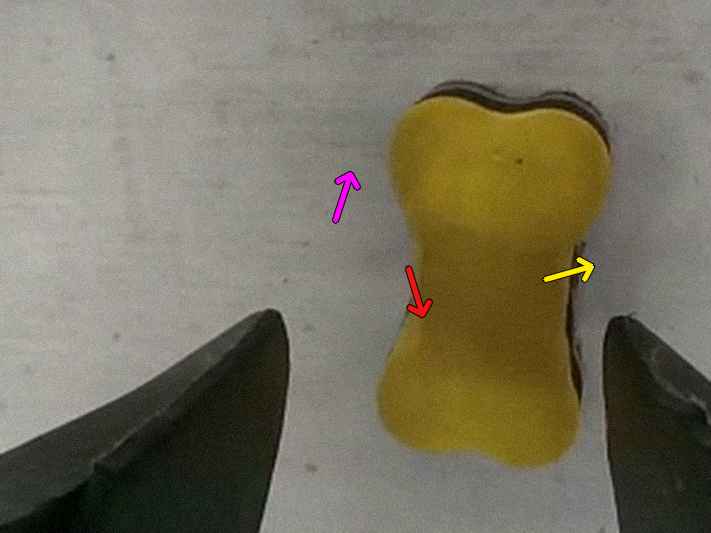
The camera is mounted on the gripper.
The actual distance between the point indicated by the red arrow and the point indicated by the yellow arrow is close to 36 millimeters.
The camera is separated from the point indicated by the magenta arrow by 193 millimeters.
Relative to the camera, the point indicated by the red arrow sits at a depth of 182 millimeters.
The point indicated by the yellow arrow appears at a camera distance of 187 millimeters.
